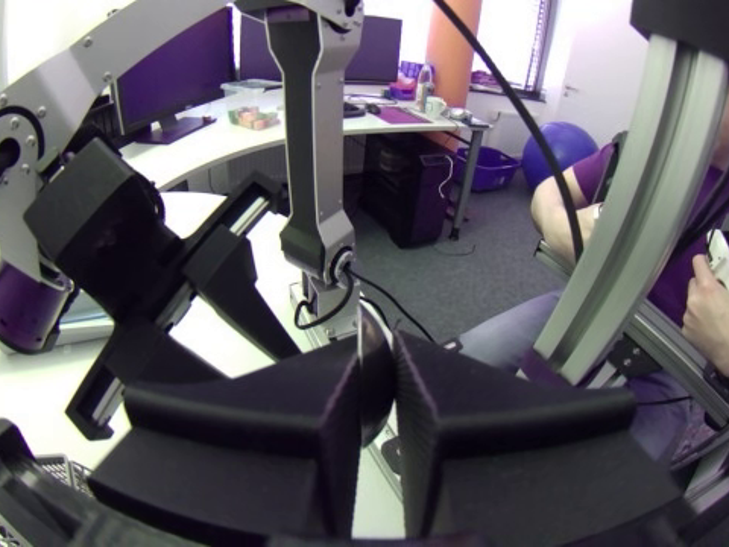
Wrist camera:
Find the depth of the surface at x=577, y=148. 7.1 ft
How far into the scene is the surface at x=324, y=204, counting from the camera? 1.1 ft
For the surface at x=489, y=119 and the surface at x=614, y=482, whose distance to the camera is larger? The surface at x=489, y=119
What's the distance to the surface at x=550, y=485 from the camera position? 0.1 ft
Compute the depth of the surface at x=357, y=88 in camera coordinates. 6.6 ft
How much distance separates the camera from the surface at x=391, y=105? 5.7 ft
